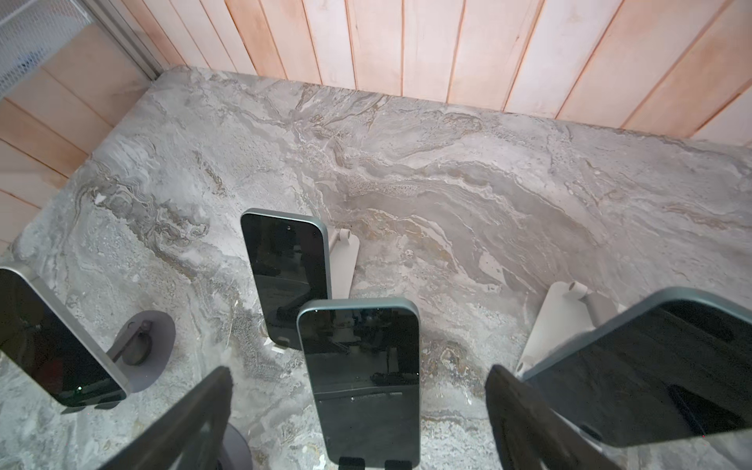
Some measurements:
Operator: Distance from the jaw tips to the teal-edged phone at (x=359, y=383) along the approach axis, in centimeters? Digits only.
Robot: 4.9
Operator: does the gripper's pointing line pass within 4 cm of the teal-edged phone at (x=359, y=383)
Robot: No
